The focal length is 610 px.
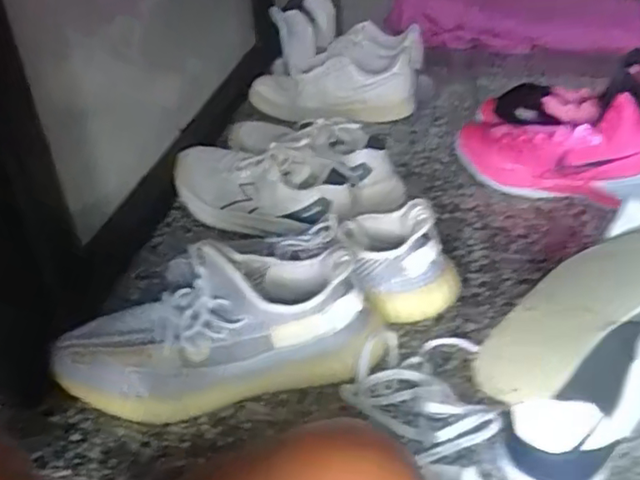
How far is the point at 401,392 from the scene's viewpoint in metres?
0.550

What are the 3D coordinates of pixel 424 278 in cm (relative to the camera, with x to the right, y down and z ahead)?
(10.5, 3.9, 60.9)

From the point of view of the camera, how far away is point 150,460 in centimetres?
51.0

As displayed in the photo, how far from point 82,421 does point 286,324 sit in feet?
0.663

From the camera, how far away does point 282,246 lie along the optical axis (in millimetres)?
641

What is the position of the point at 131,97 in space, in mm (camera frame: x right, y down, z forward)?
(-360, -273, 1180)

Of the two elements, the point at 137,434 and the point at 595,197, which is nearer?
the point at 137,434

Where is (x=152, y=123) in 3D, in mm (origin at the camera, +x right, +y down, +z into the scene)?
(-317, -221, 1173)

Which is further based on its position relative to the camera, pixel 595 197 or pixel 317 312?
pixel 595 197

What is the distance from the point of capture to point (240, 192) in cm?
76.3

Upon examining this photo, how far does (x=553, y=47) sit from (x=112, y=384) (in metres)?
1.190

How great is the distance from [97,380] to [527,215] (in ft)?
1.878

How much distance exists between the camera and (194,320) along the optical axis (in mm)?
541

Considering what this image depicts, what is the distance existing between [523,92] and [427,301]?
0.460 meters

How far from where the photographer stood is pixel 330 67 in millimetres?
1019

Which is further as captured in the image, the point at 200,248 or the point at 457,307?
the point at 457,307

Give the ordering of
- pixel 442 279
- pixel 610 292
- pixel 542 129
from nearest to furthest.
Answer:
pixel 610 292 < pixel 442 279 < pixel 542 129

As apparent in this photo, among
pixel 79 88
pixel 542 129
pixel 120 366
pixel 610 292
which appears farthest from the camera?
pixel 79 88

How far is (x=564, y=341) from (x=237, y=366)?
272mm

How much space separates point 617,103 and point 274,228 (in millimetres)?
446

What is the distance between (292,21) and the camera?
3.406 feet

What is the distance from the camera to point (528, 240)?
767 mm

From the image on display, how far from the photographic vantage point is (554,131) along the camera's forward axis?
0.784 m
